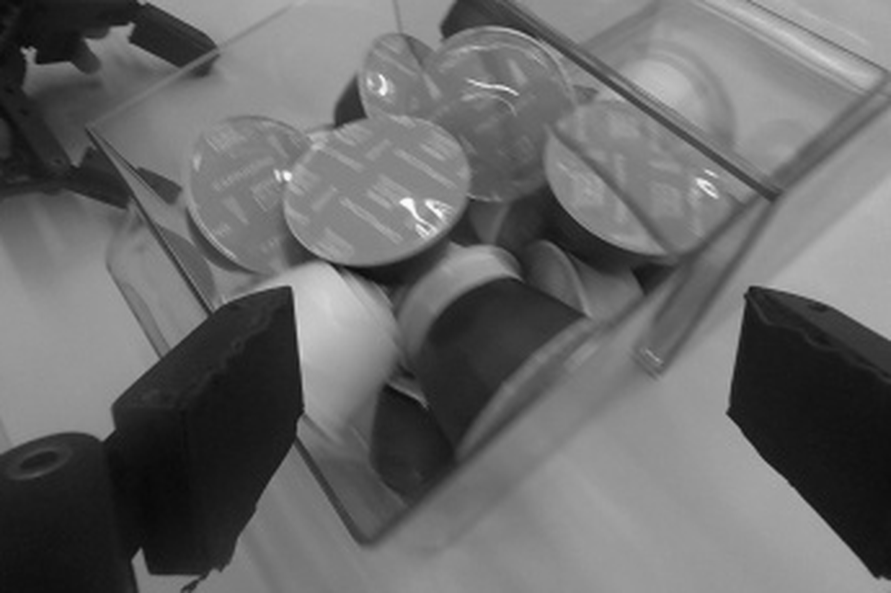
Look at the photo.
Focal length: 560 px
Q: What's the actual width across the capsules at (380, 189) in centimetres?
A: In reality, the capsules at (380, 189) is 5.3 centimetres wide.
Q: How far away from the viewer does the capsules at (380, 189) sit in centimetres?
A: The range from the camera to the capsules at (380, 189) is 15.6 centimetres.
